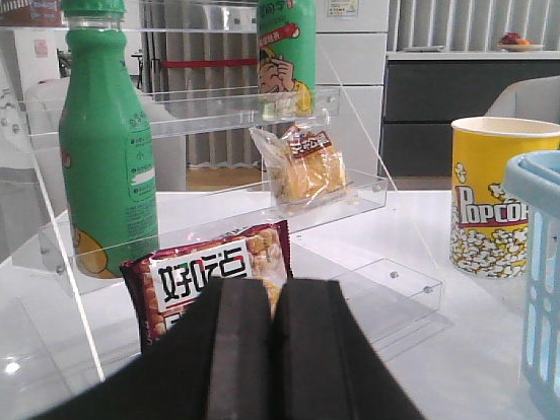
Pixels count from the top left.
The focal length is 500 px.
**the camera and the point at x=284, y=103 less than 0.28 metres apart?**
No.

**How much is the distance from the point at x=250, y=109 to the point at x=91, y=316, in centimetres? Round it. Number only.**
27

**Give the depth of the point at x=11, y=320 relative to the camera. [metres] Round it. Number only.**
0.52

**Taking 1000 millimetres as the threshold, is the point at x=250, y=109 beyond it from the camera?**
No.

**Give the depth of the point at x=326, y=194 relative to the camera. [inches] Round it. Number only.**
20

